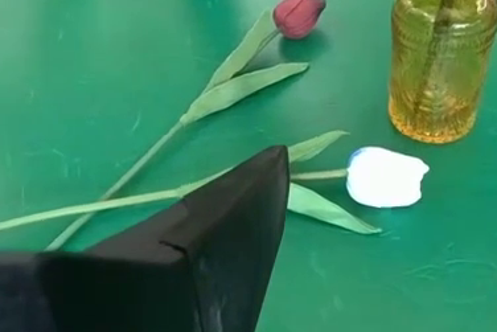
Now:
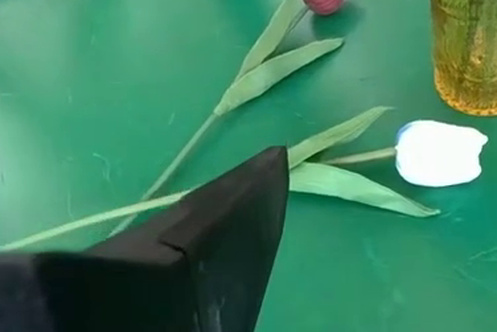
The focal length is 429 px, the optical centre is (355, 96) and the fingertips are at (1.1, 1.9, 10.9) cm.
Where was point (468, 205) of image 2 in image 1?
[407, 226]
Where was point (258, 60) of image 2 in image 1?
[227, 75]
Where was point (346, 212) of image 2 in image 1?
[295, 225]
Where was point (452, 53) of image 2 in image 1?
[407, 82]
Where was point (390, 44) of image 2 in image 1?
[352, 71]
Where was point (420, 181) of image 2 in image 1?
[367, 202]
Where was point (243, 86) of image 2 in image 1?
[211, 99]
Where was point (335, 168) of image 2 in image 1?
[290, 184]
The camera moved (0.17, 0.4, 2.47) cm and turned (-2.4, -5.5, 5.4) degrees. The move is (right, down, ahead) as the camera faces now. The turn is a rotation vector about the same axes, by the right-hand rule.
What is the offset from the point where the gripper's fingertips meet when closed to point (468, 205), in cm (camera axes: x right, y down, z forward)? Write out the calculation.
Same point in image 1: (407, 226)
Lens distortion: small
Without the rotation = (407, 226) rotated by (2.4, 5.5, -5.4) degrees = (460, 201)
Parallax in x = 460 − 468 = -8 px, too small to triangulate
Depth by eye ≈ 22.4 cm
Right of the camera = (x − centre x) × depth / focal length = (468 − 355) × 22.4 / 429 = 5.9 cm
Down from the camera = (y − centre y) × depth / focal length = (205 − 96) × 22.4 / 429 = 5.7 cm
Offset = (right, down, depth) − fingertips = (5.9, 5.7, 22.4) − (1.1, 1.9, 10.9) = (4.8, 3.8, 11.5) cm
If I closed now, would that point be between the fingertips? no
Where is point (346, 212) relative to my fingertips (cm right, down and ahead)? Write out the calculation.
Same point in image 1: (295, 225)
Lens distortion: small
Without the rotation = (295, 225) rotated by (2.4, 5.5, -5.4) degrees = (348, 208)
Parallax in y = 208 − 212 = -4 px, too small to triangulate
Depth by eye ≈ 23.4 cm
Right of the camera = (x − centre x) × depth / focal length = (346 − 355) × 23.4 / 429 = -0.5 cm
Down from the camera = (y − centre y) × depth / focal length = (212 − 96) × 23.4 / 429 = 6.3 cm
Offset = (right, down, depth) − fingertips = (-0.5, 6.3, 23.4) − (1.1, 1.9, 10.9) = (-1.6, 4.4, 12.5) cm
If I closed now, would that point be between the fingertips? no
